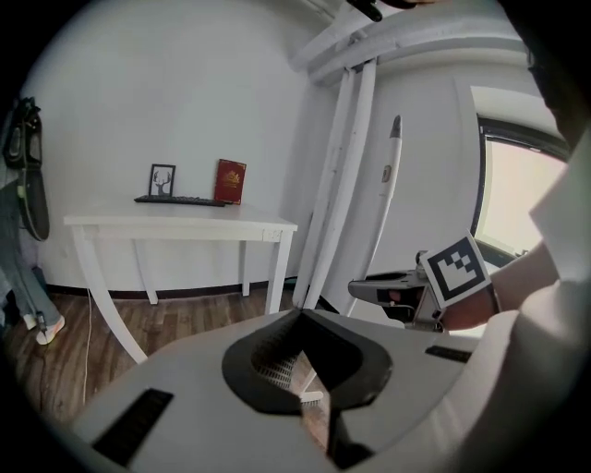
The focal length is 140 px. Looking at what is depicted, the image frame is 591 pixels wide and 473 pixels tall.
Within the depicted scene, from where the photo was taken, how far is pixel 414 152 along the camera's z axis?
0.57 m

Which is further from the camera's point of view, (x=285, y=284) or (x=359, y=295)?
(x=285, y=284)

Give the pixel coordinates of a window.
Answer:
(517, 203)

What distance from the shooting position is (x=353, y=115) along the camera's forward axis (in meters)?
0.67

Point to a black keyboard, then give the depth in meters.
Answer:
(180, 200), 0.519 meters

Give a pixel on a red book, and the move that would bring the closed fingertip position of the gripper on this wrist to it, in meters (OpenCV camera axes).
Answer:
(229,182), offset (-0.440, -0.408, 0.692)

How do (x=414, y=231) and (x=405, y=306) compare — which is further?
(x=414, y=231)

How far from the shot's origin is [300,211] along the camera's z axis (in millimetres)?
1202

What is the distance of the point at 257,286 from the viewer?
1197mm

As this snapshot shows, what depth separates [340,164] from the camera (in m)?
0.77

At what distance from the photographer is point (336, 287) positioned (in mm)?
1052

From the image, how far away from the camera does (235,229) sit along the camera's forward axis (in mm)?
414

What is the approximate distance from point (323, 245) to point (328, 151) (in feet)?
2.05

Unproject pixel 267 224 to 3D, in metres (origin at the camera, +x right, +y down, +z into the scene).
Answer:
(-0.100, -0.046, 0.455)

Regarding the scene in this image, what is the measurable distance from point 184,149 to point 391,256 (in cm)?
138.4

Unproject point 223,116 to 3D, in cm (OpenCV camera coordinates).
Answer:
(-47.0, -76.8, 65.2)

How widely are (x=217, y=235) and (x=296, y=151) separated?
3.096 ft

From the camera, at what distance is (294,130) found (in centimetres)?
92.7

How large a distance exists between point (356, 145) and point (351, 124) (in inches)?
7.14

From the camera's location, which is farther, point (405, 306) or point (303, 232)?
point (303, 232)
